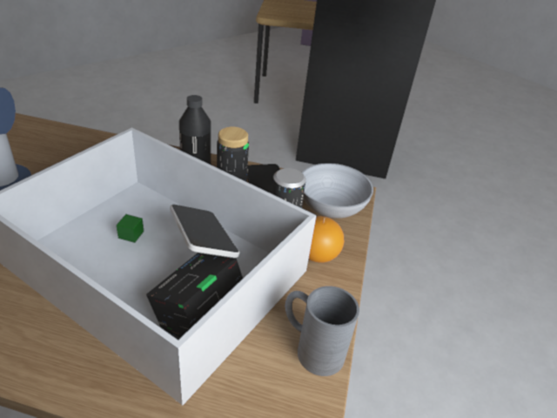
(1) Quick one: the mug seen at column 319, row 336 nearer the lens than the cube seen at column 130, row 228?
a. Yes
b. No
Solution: a
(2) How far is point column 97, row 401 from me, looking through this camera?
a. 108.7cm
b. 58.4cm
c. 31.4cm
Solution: b
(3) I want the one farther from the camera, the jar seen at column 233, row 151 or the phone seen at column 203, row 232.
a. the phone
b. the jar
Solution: b
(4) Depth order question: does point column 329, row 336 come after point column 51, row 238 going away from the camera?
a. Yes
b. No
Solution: b
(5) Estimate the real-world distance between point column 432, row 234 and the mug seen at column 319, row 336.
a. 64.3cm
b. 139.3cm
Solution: b
